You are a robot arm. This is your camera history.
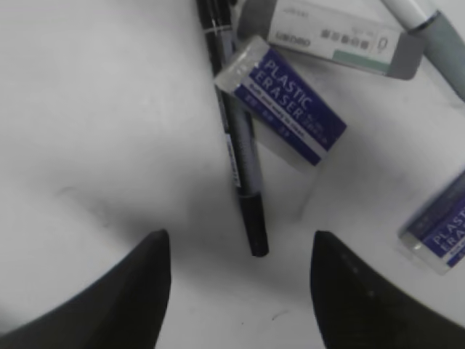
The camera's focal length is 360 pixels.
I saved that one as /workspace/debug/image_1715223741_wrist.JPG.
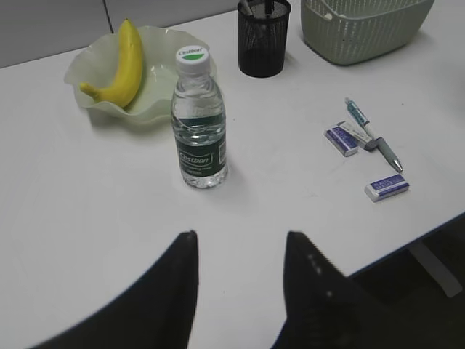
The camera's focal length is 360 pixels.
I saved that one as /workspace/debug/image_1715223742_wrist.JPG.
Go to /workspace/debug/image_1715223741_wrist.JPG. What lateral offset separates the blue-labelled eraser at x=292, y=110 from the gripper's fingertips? Right: 1.8 centimetres
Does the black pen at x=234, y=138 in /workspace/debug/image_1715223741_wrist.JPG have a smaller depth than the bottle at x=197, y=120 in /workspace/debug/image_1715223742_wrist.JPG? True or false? True
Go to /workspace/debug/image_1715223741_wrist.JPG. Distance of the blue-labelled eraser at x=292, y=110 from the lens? Approx. 12.2 centimetres
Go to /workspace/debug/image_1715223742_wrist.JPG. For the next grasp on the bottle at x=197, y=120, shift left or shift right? Left
